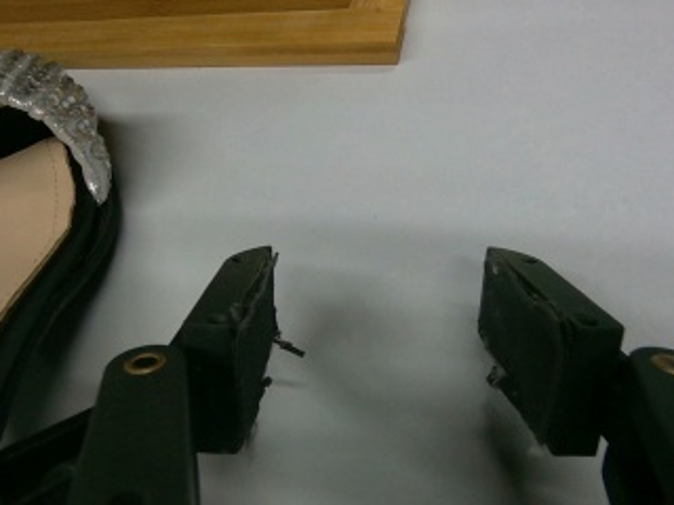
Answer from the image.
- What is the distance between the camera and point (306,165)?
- 147 mm
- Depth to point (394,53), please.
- 158 mm
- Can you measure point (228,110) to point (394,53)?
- 63 mm
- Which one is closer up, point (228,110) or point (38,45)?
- point (228,110)
